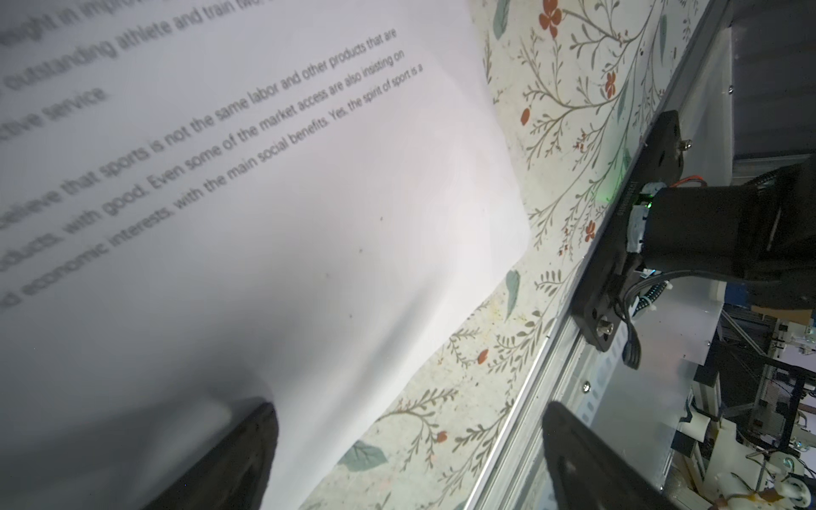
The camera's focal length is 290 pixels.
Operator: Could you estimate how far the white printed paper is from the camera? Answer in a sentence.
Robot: The white printed paper sits about 0.079 meters away.
